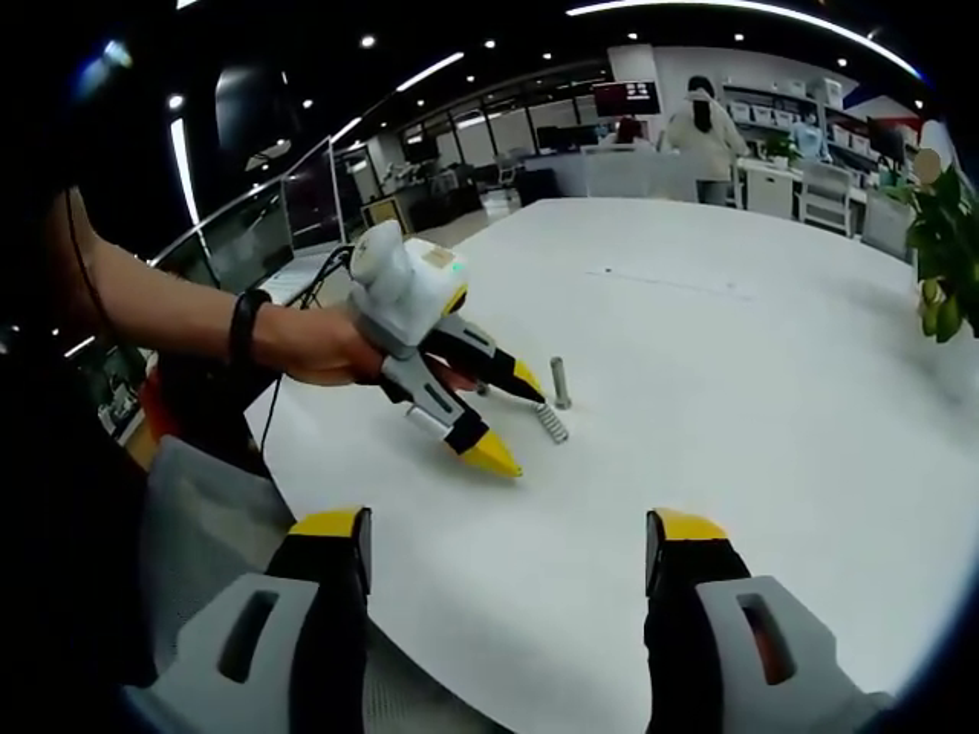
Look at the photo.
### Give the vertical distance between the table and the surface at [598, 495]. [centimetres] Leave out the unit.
0.0

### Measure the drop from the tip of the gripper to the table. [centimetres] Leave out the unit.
11.6

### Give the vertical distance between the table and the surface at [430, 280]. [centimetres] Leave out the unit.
17.7

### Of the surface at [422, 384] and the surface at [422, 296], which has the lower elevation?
surface at [422, 384]

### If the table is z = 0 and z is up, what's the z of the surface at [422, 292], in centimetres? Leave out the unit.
17.3

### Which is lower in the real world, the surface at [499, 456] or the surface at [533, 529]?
surface at [533, 529]

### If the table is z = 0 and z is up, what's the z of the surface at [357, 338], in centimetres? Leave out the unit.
15.1

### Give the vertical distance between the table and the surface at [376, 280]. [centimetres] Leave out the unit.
19.1

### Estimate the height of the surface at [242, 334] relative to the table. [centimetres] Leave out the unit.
19.3

